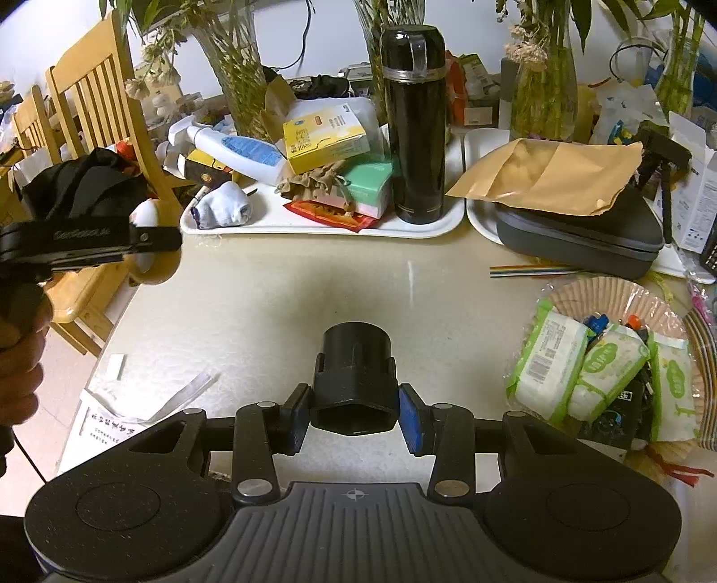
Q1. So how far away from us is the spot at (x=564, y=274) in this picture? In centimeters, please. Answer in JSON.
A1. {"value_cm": 32.5}

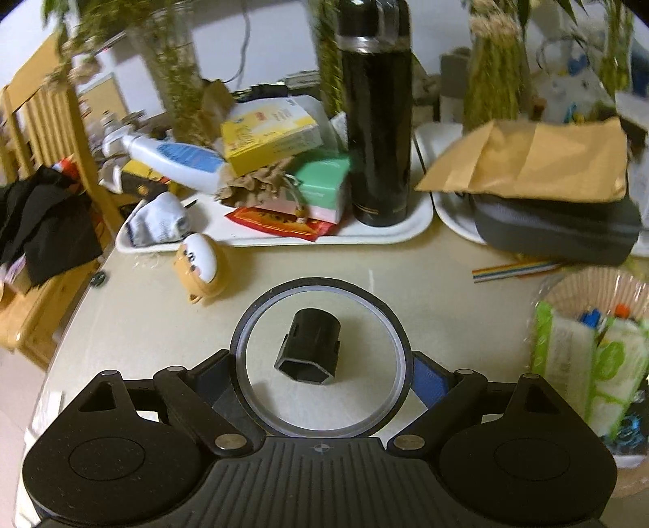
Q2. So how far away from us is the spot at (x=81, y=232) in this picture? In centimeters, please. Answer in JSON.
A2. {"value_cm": 48.2}

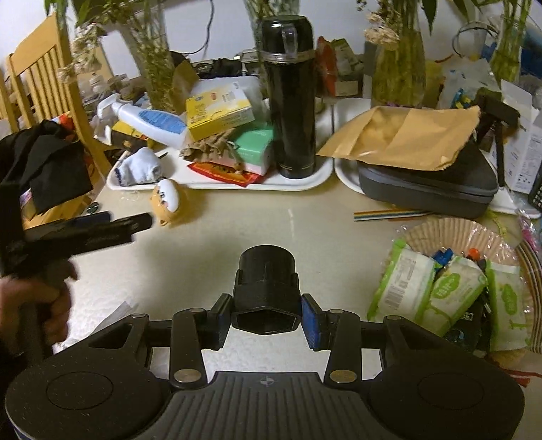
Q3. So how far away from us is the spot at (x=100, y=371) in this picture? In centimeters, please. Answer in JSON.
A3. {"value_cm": 4.8}

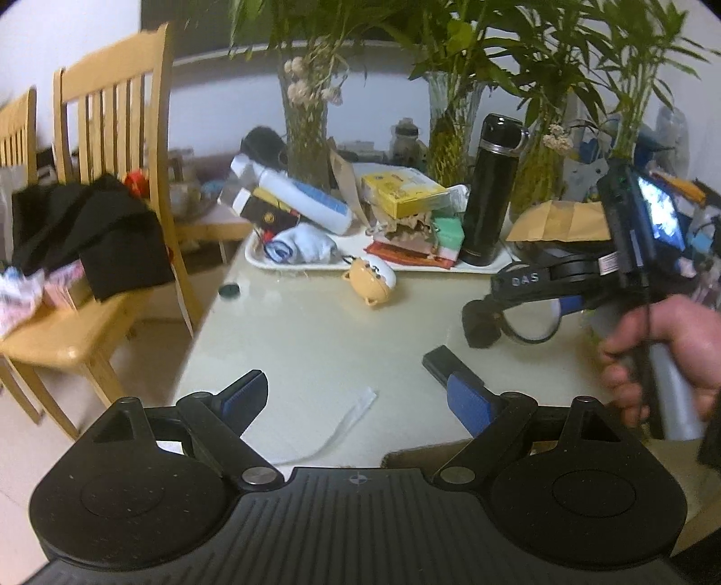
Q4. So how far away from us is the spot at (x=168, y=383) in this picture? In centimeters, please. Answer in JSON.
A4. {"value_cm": 83.2}

